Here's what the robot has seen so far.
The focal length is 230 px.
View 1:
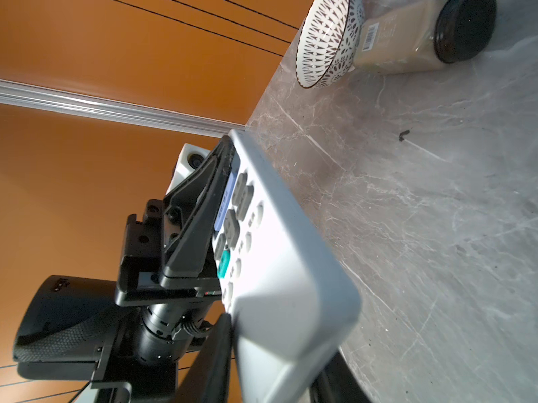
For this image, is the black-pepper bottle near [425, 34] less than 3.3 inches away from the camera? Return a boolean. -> false
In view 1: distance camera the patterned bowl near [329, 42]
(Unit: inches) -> 12.6 inches
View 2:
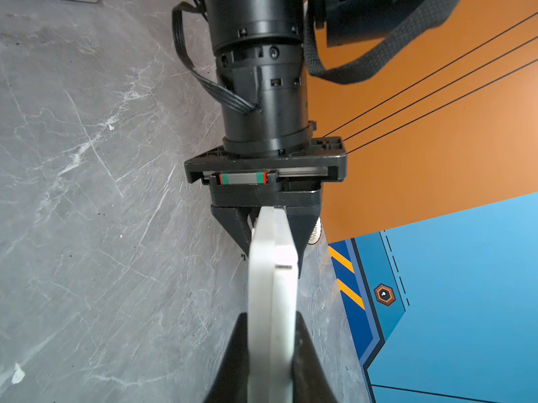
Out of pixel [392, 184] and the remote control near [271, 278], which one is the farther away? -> pixel [392, 184]
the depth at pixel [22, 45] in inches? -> 9.9 inches
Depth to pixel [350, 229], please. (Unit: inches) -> 23.4 inches
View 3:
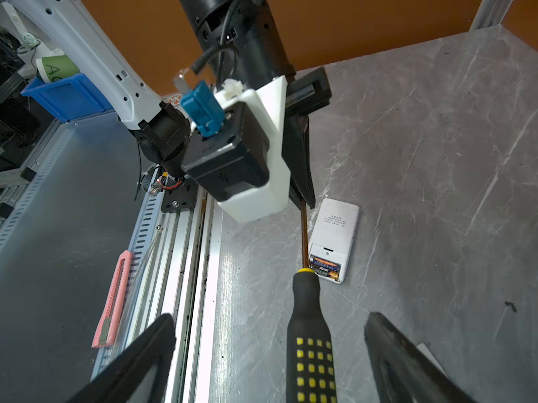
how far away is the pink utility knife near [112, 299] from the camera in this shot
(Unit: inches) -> 14.7 inches
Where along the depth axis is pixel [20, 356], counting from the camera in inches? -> 14.6 inches
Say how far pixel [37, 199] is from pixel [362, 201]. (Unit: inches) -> 29.8 inches
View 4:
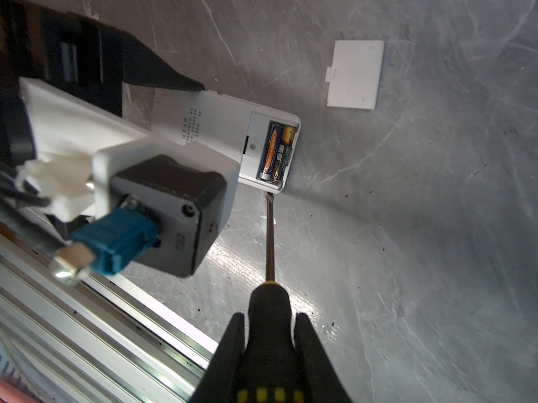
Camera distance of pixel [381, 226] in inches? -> 7.5 inches
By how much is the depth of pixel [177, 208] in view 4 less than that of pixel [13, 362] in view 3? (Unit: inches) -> 11.7 inches
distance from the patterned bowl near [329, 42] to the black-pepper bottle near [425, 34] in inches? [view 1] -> 7.1 inches
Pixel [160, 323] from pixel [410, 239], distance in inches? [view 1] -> 9.0 inches
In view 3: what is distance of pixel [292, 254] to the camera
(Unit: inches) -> 14.5 inches
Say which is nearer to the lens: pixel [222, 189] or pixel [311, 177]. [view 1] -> pixel [222, 189]
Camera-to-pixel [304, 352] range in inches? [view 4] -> 2.8 inches
